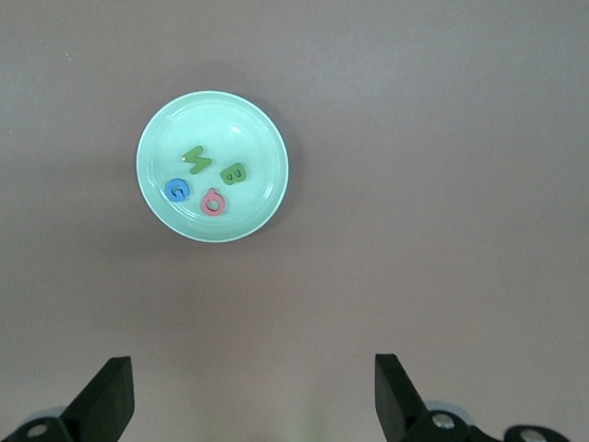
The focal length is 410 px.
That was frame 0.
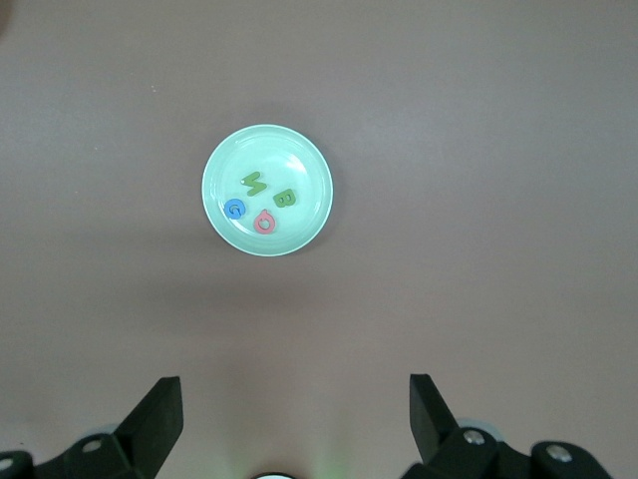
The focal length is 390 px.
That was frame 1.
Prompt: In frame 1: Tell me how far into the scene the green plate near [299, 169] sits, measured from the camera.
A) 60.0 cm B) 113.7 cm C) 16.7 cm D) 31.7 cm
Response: A) 60.0 cm

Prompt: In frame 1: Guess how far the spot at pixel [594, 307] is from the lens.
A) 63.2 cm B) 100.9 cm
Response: A) 63.2 cm

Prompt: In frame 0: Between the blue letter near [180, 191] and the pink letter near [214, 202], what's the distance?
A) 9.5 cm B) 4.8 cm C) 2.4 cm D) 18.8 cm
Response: B) 4.8 cm

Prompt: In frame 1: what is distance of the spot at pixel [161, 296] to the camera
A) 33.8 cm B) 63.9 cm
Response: B) 63.9 cm

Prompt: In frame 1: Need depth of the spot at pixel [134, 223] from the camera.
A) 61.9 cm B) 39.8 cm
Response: A) 61.9 cm

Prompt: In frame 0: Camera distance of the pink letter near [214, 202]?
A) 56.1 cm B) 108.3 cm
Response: A) 56.1 cm

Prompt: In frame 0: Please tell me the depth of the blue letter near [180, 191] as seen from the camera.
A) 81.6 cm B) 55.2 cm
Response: B) 55.2 cm

